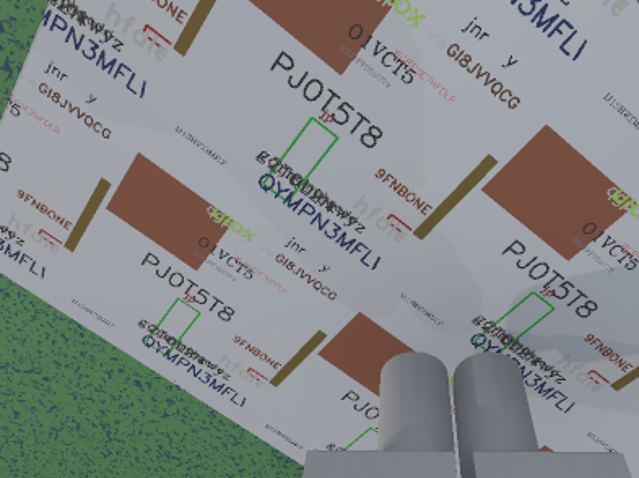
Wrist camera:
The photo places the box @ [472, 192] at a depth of 0.116 meters.
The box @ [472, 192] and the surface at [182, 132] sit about 0.056 meters from each other.
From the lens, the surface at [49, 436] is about 0.221 meters away.
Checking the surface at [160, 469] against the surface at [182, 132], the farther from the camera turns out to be the surface at [160, 469].
